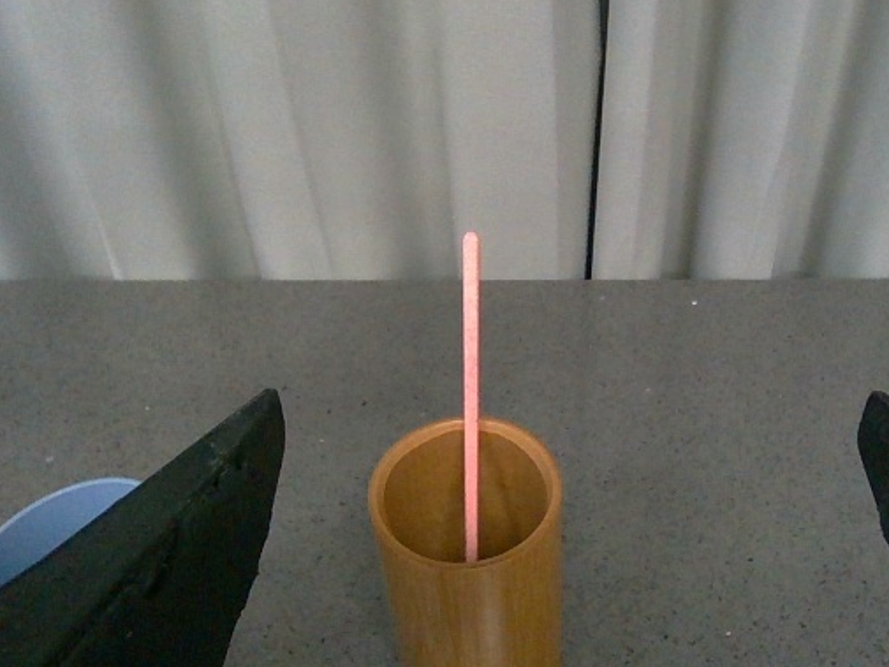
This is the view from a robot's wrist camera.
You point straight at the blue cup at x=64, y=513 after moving 20.9 cm to the left and 19.4 cm down.
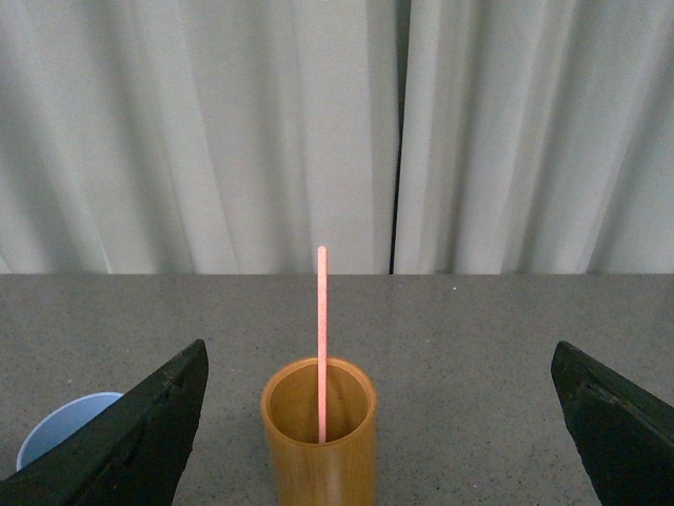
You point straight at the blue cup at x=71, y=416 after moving 21.4 cm to the left and 19.6 cm down.
